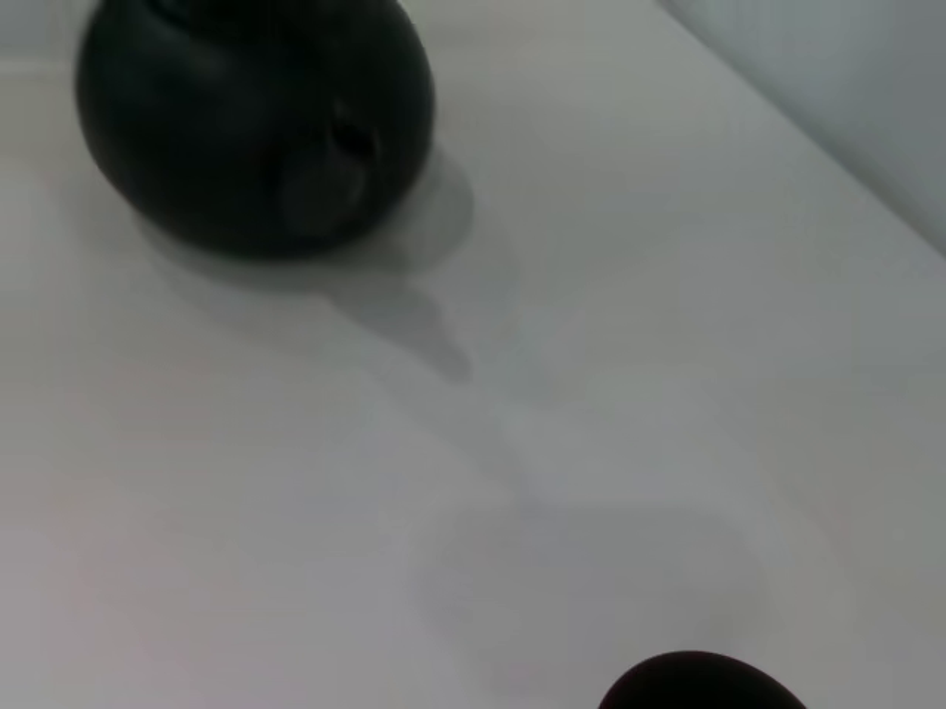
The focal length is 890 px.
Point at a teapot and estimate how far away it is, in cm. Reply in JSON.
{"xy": [252, 118], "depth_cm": 27.4}
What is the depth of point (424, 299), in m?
0.33
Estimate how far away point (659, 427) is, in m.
0.30
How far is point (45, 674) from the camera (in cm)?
22.1
